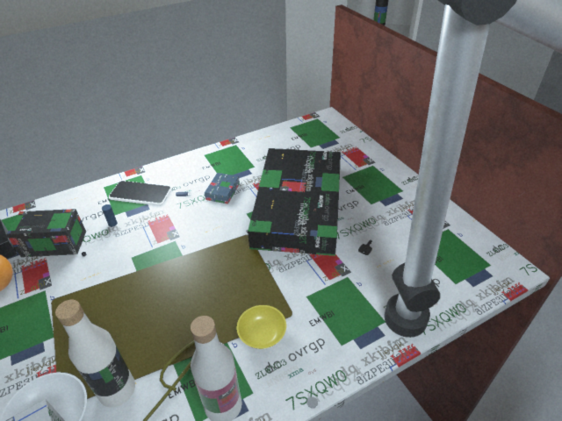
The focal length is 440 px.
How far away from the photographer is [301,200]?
3.210 ft

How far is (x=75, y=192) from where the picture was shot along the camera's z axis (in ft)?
3.638

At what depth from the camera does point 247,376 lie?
2.436 feet

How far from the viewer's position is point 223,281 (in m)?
0.888

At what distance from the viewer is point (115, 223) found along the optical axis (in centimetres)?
101.4

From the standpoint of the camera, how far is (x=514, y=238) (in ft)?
3.036

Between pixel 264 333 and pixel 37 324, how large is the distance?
43.1 centimetres

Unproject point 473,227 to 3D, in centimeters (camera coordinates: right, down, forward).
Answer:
(43.4, 3.9, 98.7)

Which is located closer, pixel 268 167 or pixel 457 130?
pixel 457 130

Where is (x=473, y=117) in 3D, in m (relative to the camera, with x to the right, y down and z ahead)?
(0.400, -0.194, 0.909)

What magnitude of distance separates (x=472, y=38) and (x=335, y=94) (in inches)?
36.79

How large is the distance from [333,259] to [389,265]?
0.383 ft

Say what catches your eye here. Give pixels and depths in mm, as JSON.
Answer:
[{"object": "box", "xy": [46, 232], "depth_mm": 905}]

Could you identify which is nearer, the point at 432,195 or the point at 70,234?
the point at 432,195

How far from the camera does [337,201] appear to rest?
97.3 cm

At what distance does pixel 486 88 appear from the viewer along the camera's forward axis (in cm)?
85.7

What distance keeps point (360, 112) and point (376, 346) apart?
717mm

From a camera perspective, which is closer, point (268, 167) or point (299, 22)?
point (268, 167)
